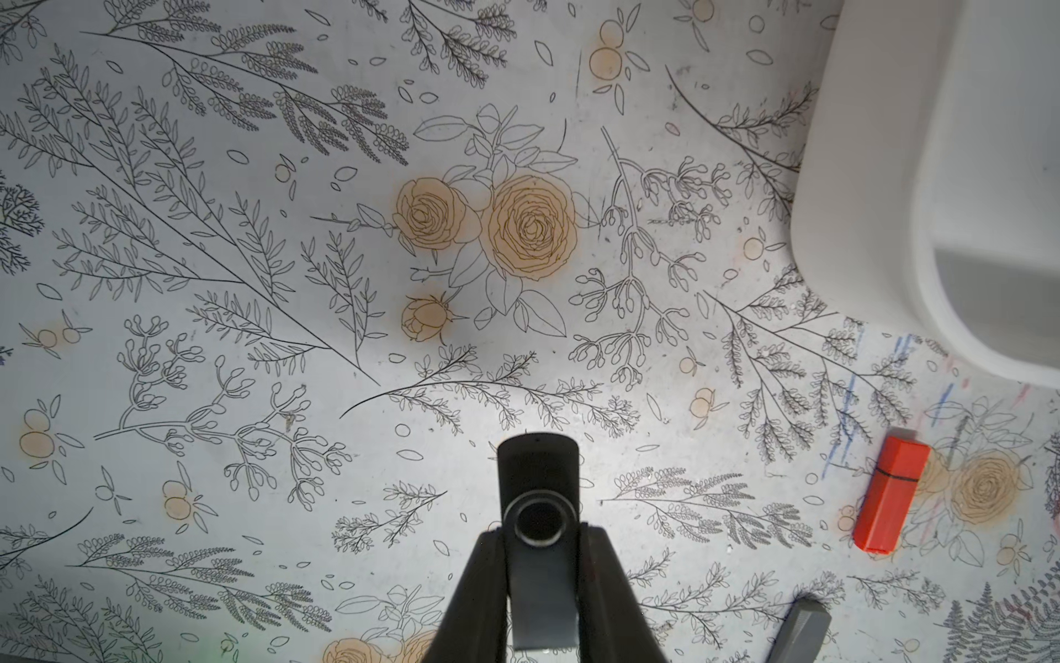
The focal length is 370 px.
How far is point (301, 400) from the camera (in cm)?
15.7
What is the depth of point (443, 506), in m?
0.170
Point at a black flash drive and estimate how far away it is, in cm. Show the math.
Position in the image: (535, 477)
Edge pixels: (503, 541), (577, 540)
Apparent size = sqrt((577 - 503)^2 + (541 - 540)^2) = 74 px
Actual size ≈ 1.7 cm
Depth = focal length * actual size / apparent size = 370 * 1.7 / 74 = 8.5 cm
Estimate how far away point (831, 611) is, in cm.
19.7
